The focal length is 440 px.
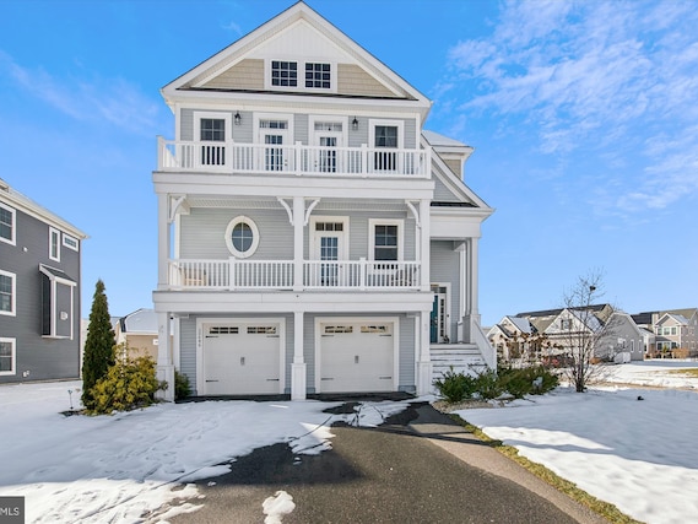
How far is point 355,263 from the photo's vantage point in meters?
12.8

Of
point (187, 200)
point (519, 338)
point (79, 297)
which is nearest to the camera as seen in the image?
point (187, 200)

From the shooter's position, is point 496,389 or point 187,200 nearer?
point 496,389

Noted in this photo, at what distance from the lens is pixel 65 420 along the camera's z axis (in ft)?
29.9

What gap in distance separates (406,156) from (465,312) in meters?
5.74

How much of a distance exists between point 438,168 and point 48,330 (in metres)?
18.6

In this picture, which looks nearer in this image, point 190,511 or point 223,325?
point 190,511

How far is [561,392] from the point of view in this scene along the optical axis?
40.7ft

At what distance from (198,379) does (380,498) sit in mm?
9236

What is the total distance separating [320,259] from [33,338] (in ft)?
46.9

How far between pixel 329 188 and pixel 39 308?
52.0ft

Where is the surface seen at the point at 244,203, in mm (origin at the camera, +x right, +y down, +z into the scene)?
(-3241, -1831, 13416)

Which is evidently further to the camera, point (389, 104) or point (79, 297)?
point (79, 297)

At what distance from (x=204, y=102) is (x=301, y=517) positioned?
12.7 meters

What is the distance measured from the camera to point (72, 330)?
73.4ft

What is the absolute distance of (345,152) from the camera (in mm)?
13684

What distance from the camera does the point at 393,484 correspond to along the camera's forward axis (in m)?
5.44

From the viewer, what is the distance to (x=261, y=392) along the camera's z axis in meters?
13.2

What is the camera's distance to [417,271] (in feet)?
43.4

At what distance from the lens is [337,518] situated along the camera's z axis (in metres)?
4.51

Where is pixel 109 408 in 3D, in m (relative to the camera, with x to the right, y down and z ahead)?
(-5.55, 3.38, 9.90)

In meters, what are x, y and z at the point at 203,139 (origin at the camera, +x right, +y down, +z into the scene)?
(-4.70, -3.95, 13.85)

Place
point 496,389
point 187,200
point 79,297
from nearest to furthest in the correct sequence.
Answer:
point 496,389 → point 187,200 → point 79,297
